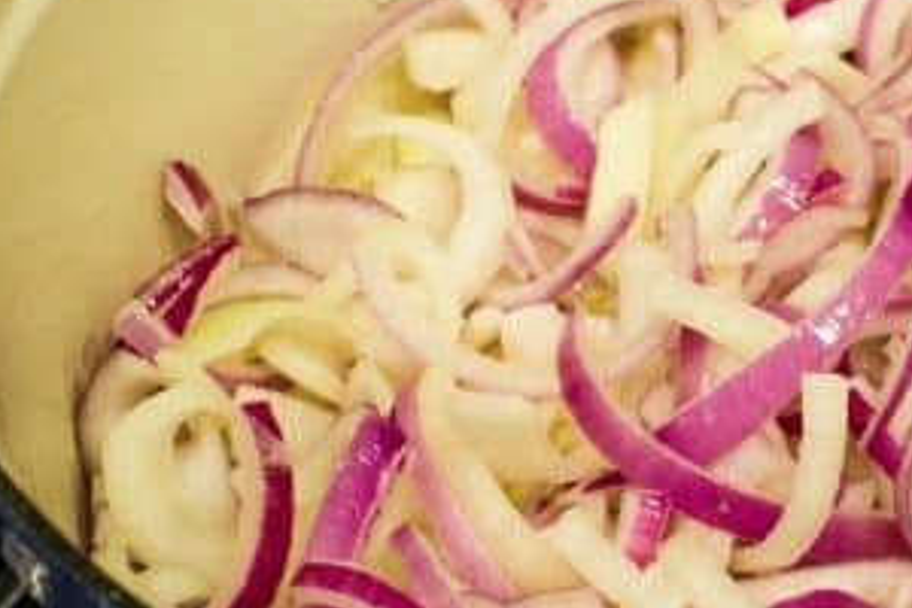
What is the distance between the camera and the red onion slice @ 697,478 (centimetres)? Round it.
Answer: 49 centimeters.
